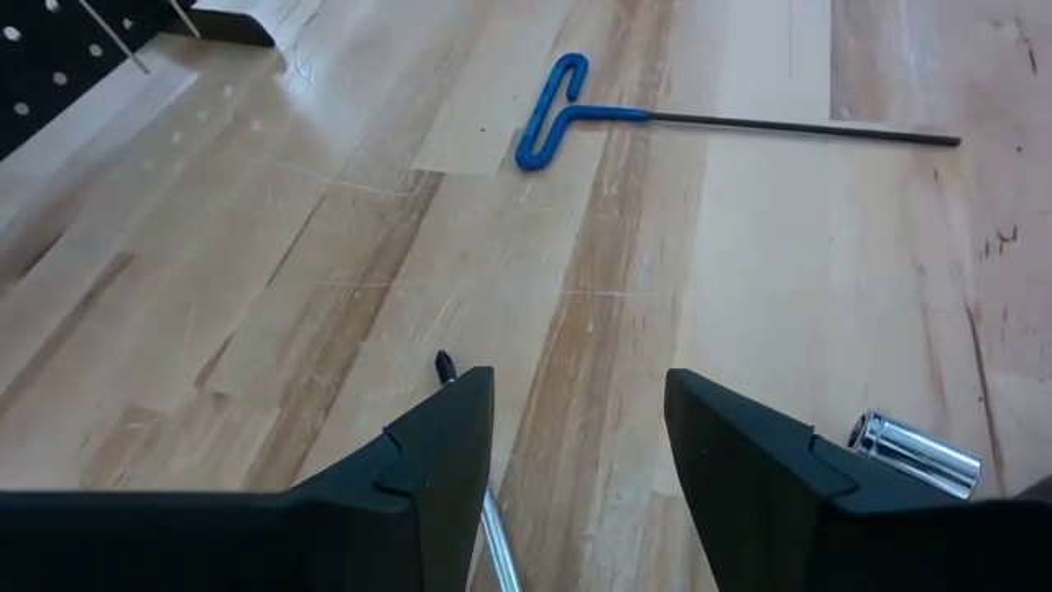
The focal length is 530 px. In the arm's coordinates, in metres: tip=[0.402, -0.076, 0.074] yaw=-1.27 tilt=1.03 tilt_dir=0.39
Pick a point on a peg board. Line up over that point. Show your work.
Peg board: at (59, 55)
Going straight down, the gripper lands at: (596, 494)
Offset right in the image ≈ -0.279 m
Offset up in the image ≈ 0.239 m
Image right, in the arm's axes = (cos(yaw), sin(yaw)) = (cos(-1.27), sin(-1.27)) = (0.296, -0.955)
Image up, in the arm's axes = (-sin(yaw), cos(yaw)) = (0.955, 0.296)
Move = offset right × image right + offset up × image up = -0.279 × (0.296, -0.955) + 0.239 × (0.955, 0.296) = (0.146, 0.337) m
New position = tip + move = (0.402, -0.076) + (0.146, 0.337) = (0.548, 0.261) m
Distance to move = √(0.146² + 0.337²) = 0.367 m
Lined up already (within 0.02 m)? 0.367 ≥ 0.02, so no
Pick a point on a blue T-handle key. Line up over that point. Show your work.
Blue T-handle key: at (571, 64)
Going straight down, the gripper lands at: (596, 494)
Offset right in the image ≈ 0.004 m
Offset up in the image ≈ 0.210 m
Image right, in the arm's axes = (cos(yaw), sin(yaw)) = (cos(-1.27), sin(-1.27)) = (0.296, -0.955)
Image up, in the arm's axes = (-sin(yaw), cos(yaw)) = (0.955, 0.296)
Move = offset right × image right + offset up × image up = 0.004 × (0.296, -0.955) + 0.210 × (0.955, 0.296) = (0.202, 0.058) m
New position = tip + move = (0.402, -0.076) + (0.202, 0.058) = (0.604, -0.018) m
Distance to move = √(0.202² + 0.058²) = 0.210 m
Lined up already (within 0.02 m)? 0.210 ≥ 0.02, so no
